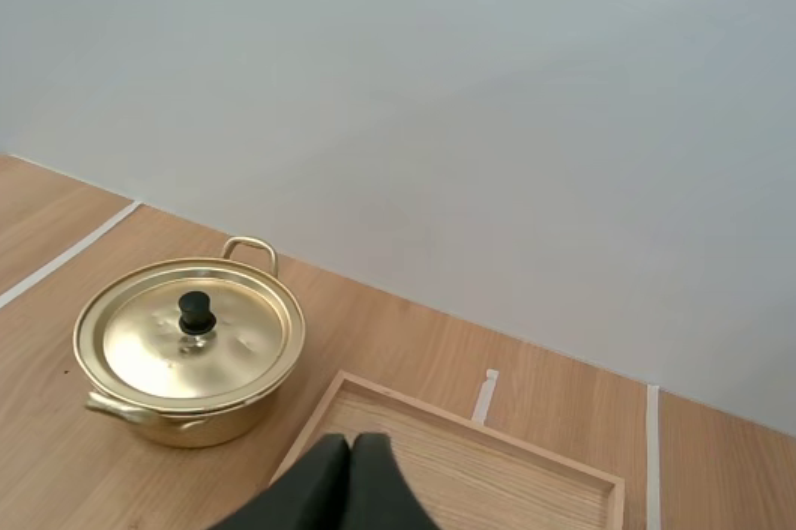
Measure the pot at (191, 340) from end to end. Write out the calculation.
Physical size ≈ 16.0 cm
Endpoints: (91, 385), (302, 315)
Apparent size = √((302 − 91)² + (385 − 315)²) = 222 px
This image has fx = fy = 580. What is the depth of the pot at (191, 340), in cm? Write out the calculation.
Distance from the camera = focal length × physical size ÷ apparent size = 580 × 16.0 ÷ 222 = 41.8 cm
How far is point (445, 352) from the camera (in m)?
0.585
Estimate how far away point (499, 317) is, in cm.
61.1
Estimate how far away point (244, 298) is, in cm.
49.1
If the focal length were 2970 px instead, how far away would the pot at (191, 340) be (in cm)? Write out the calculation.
Distance from the camera = focal length × physical size ÷ apparent size = 2970 × 16.0 ÷ 222 = 214.1 cm
